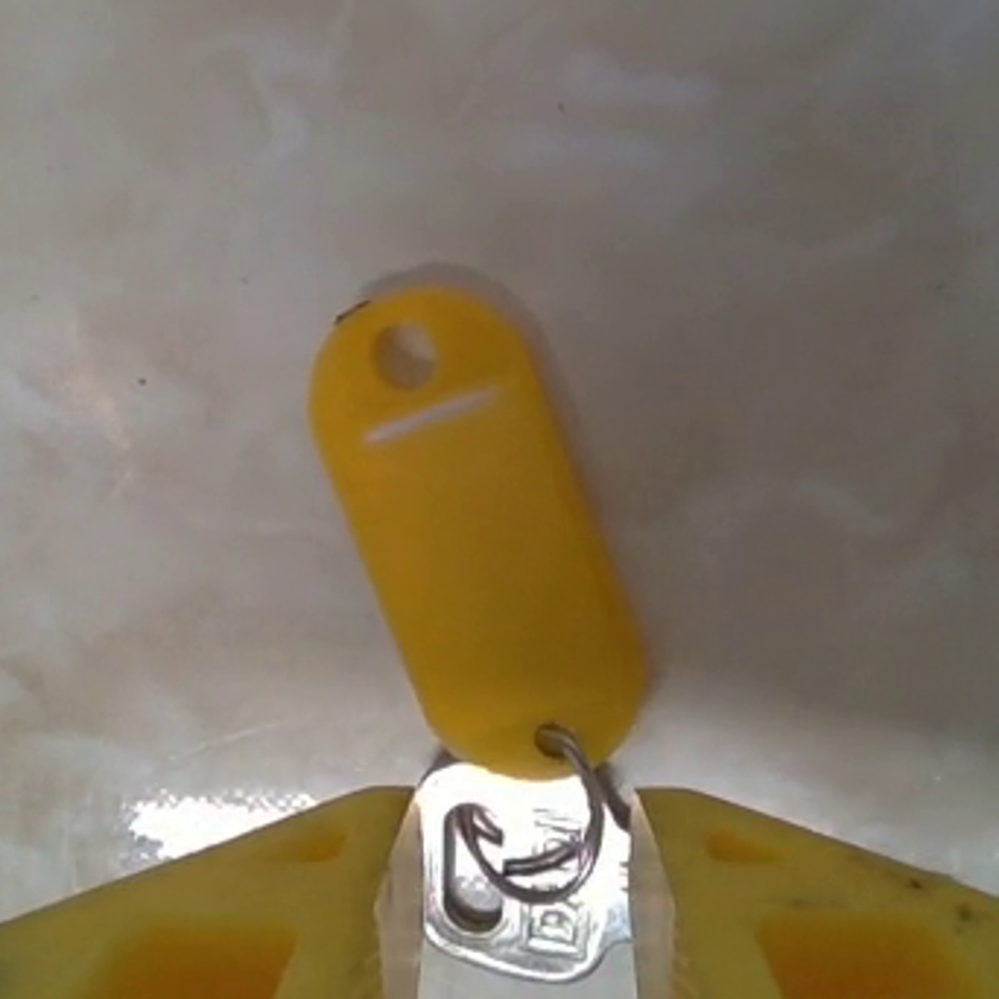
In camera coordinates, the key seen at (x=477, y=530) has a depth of 10.8 cm.
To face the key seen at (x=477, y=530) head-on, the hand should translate 0.5 cm left and 1.5 cm up.
